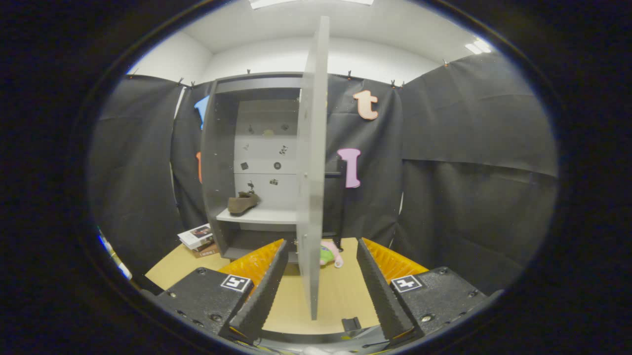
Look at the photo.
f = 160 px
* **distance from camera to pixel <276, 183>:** 29.3 centimeters
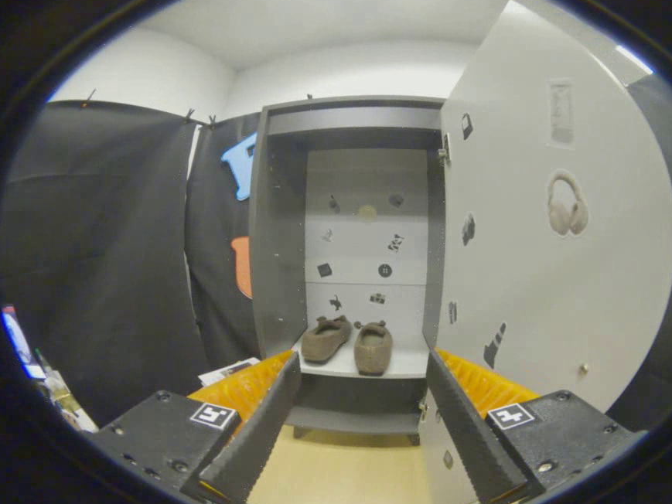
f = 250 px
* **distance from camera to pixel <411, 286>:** 70.7 centimeters
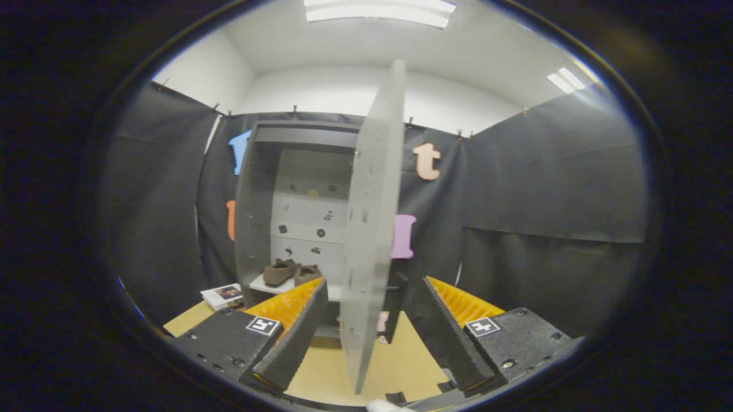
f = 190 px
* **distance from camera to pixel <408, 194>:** 121.5 centimeters
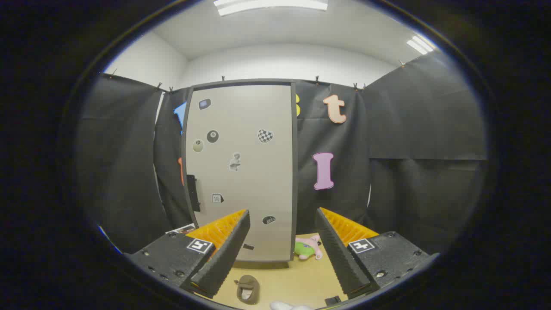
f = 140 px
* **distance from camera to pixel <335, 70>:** 107.0 centimeters
